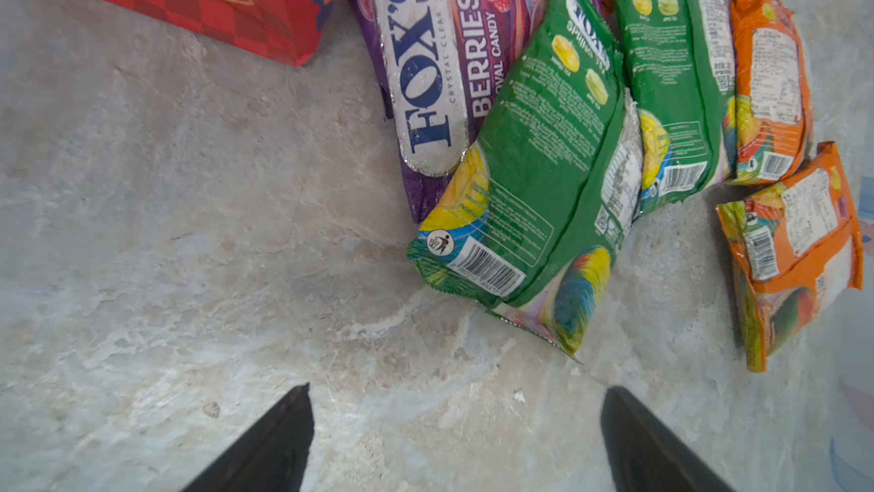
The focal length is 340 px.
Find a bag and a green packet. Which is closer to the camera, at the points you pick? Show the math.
Bag: pixel (792, 230), depth ~ 25.9 cm
Green packet: pixel (516, 244), depth ~ 15.5 cm
Comparison: 15.5 < 25.9
Closer to the camera: green packet
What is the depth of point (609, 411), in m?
0.092
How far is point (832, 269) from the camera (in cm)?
27.4
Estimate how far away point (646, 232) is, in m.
0.245
